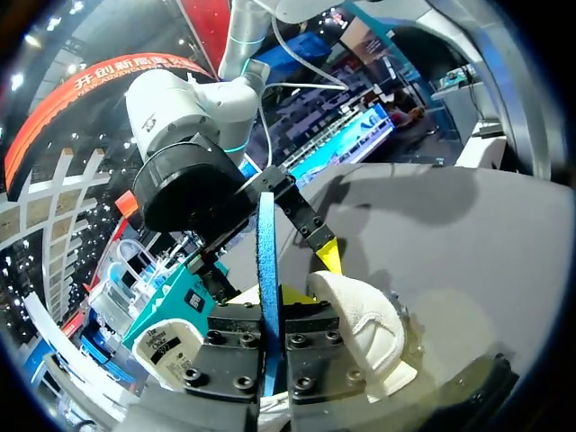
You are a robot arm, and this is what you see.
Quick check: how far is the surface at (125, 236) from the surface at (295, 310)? around 7252 mm
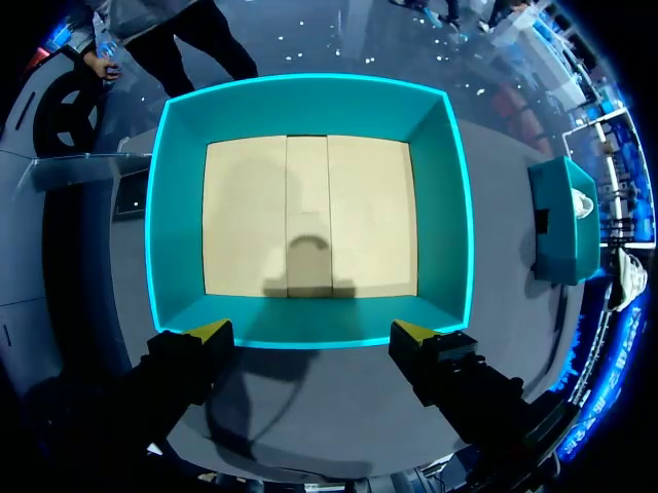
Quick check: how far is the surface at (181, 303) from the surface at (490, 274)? around 555 mm
